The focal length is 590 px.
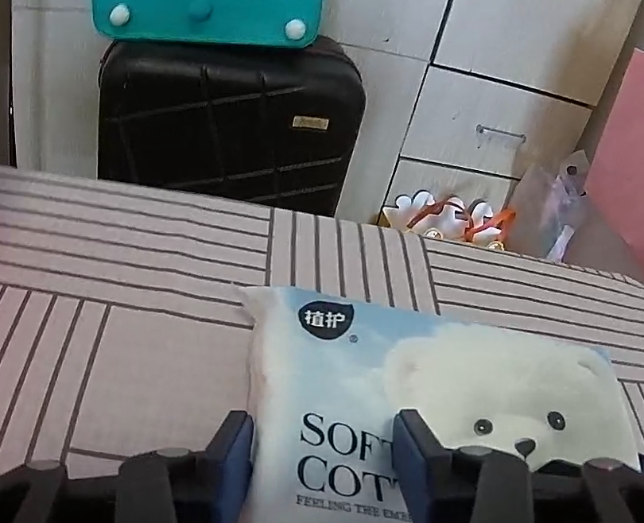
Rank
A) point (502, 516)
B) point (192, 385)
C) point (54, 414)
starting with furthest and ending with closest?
point (192, 385), point (54, 414), point (502, 516)

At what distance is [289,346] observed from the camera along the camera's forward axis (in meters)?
0.164

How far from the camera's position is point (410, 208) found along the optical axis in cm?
111.0

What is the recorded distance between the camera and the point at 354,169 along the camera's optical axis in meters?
1.067

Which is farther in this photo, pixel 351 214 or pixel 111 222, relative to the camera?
pixel 351 214

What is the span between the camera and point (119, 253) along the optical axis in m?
0.217

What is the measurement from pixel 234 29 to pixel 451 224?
561mm

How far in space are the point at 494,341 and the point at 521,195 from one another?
950 mm

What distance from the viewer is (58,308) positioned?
7.44 inches

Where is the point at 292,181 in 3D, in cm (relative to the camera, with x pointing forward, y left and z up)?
(80.6, 4.1, 10.9)

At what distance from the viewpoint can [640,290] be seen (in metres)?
0.293

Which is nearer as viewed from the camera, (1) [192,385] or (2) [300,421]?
(2) [300,421]

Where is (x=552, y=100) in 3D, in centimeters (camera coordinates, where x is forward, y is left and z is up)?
(99.4, -41.7, 29.5)

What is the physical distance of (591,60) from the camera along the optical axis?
94.1 cm

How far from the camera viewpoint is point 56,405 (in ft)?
0.527

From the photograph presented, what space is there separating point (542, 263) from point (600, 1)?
0.823m

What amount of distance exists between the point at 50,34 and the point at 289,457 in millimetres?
919
